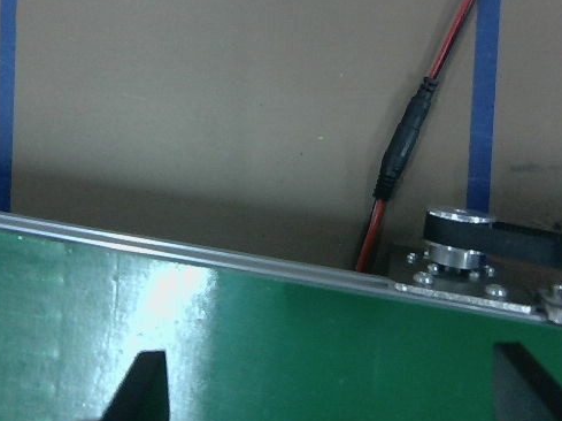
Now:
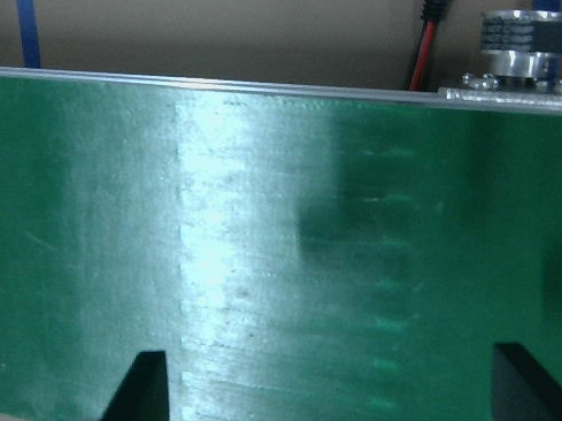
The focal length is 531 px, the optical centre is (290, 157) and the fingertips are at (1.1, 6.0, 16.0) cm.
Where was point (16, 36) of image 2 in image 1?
out of view
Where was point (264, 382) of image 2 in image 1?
out of view
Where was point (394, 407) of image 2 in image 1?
out of view
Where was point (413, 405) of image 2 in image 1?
out of view
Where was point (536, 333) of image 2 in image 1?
out of view
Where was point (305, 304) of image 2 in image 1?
out of view
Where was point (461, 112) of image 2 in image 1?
[408, 305]
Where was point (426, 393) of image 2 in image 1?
out of view
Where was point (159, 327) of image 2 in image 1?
out of view
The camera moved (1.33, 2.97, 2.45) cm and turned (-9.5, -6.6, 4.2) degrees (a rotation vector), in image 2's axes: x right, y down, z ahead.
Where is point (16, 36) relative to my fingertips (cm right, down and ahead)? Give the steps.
Same point in image 1: out of view, so can't triangulate
Depth by eye ≈ 27.3 cm
Right of the camera = (x − centre x) × depth / focal length = (16 − 290) × 27.3 / 531 = -14.1 cm
Down from the camera = (y − centre y) × depth / focal length = (36 − 157) × 27.3 / 531 = -6.2 cm
From the fingertips = (right, down, depth) − fingertips = (-14.1, -6.2, 27.3) − (1.1, 6.0, 16.0) = (-15.2, -12.2, 11.3) cm
If I closed now, would that point be between the fingertips? no
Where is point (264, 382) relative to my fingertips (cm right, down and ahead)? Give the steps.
Same point in image 1: out of view, so can't triangulate
Depth by eye ≈ 19.6 cm
Right of the camera = (x − centre x) × depth / focal length = (264 − 290) × 19.6 / 531 = -1.0 cm
Down from the camera = (y − centre y) × depth / focal length = (382 − 157) × 19.6 / 531 = 8.3 cm
From the fingertips = (right, down, depth) − fingertips = (-1.0, 8.3, 19.6) − (1.1, 6.0, 16.0) = (-2.1, 2.3, 3.6) cm
If I closed now, would that point be between the fingertips? no
